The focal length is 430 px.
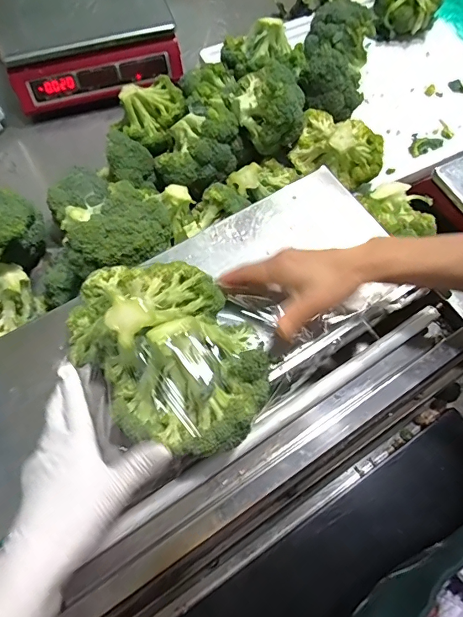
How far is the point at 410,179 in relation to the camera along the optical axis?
0.625m

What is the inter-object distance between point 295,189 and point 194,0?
0.731m

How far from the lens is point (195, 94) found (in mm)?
647

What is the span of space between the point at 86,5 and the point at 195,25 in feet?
0.998

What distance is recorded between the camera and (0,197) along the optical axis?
0.510m

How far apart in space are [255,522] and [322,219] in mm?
323

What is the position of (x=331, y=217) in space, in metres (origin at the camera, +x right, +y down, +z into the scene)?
(0.117, -0.107, 0.499)

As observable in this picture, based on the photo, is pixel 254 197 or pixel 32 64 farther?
pixel 32 64

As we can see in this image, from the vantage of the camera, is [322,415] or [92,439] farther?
[322,415]

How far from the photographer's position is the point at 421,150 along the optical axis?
69.3 centimetres

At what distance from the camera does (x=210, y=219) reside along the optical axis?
0.577 m

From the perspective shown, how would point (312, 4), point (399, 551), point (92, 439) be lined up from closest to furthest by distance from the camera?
point (92, 439), point (399, 551), point (312, 4)

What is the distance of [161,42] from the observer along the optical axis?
72.6 cm

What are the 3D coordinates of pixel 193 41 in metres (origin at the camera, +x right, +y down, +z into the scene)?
(-0.086, -0.609, 0.954)

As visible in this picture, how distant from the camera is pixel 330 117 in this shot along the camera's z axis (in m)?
0.627

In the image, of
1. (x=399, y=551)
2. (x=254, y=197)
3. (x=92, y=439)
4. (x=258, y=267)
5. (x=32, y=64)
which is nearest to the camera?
(x=92, y=439)

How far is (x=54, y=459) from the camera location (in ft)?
1.068

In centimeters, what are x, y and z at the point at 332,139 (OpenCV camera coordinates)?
(13.8, -23.2, 58.2)

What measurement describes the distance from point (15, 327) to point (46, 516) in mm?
309

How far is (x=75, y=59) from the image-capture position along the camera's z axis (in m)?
0.701

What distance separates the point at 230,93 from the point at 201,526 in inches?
22.95

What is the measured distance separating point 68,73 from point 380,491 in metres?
0.760

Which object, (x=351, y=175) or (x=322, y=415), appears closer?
(x=322, y=415)
